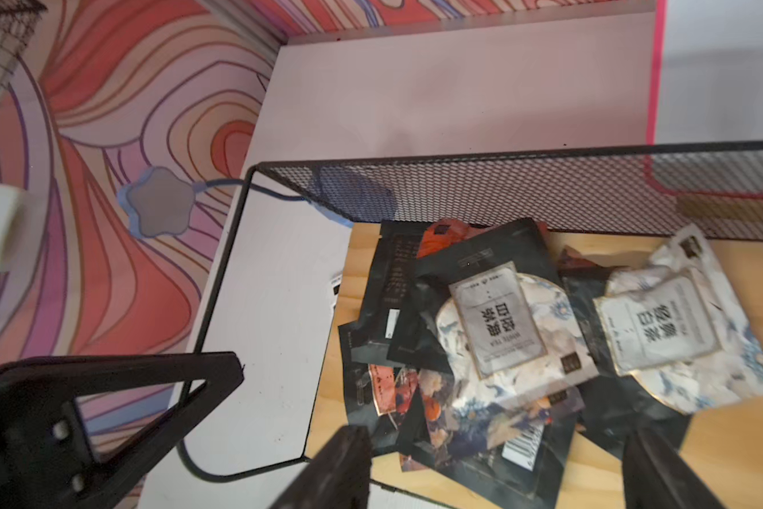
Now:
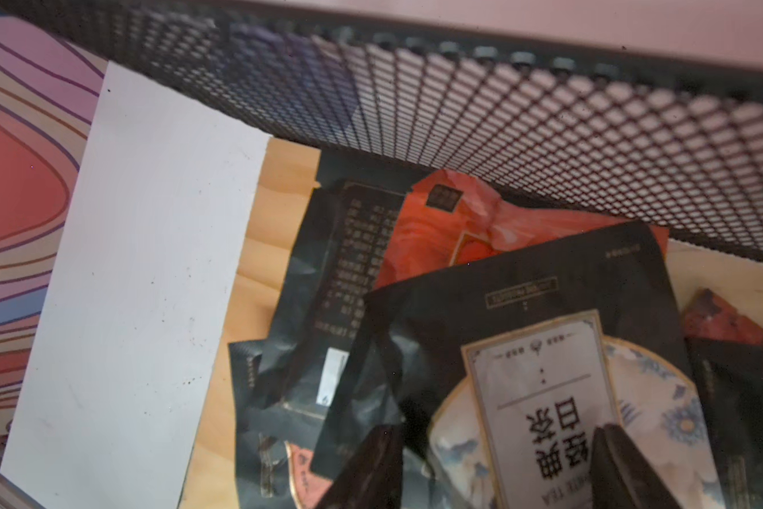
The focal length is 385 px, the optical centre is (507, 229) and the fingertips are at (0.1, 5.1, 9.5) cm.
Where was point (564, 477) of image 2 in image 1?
[502, 335]
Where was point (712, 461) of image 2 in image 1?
[577, 326]
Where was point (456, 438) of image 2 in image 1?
[448, 321]
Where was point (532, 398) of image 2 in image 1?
[484, 304]
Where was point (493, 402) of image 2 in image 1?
[465, 307]
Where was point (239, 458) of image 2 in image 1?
[345, 389]
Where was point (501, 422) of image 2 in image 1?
[469, 314]
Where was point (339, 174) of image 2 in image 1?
[390, 231]
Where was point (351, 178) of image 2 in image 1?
[396, 232]
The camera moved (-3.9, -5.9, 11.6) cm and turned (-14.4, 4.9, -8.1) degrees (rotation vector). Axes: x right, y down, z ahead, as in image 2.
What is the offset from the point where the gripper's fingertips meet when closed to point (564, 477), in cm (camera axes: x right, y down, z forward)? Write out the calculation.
In image 1: (502, 335)
Lens distortion: small
Corrected for the turn = (502, 335) rotated by (14.4, -4.9, 8.1) degrees = (462, 232)
Shift in y = 232 - 477 = -245 px
Pixels from centre = 232 - 229 = 3 px
Depth = (focal length * move down - pixels from centre * move ahead) / shift = (385 * (-5.9) - 3 * 11.6) / (-245) = (-2271.5 - 34.8) / (-245) = -2306.3 / (-245) = 9.4 cm
Right of the camera: about 1.4 cm
Down from the camera: about 5.7 cm
Offset = (right, down, depth) - fingertips = (1.4, 5.7, 9.4) - (0.1, 5.1, 9.5) = (1.3, 0.6, -0.1) cm
If I closed now, would that point be between the fingertips? yes
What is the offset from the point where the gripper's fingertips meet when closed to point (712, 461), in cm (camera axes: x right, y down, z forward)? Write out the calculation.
In image 1: (577, 326)
Lens distortion: small
Corrected for the turn = (577, 326) rotated by (14.4, -4.9, 8.1) degrees = (535, 233)
Shift in y = 233 - 461 = -228 px
Pixels from centre = 233 - 229 = 4 px
Depth = (focal length * move down - pixels from centre * move ahead) / shift = (385 * (-5.9) - 4 * 11.6) / (-228) = (-2271.5 - 46.4) / (-228) = -2317.9 / (-228) = 10.2 cm
Right of the camera: about 5.4 cm
Down from the camera: about 5.7 cm
Offset = (right, down, depth) - fingertips = (5.4, 5.7, 10.2) - (0.1, 5.1, 9.5) = (5.3, 0.6, 0.7) cm
If I closed now, would that point be between the fingertips? no
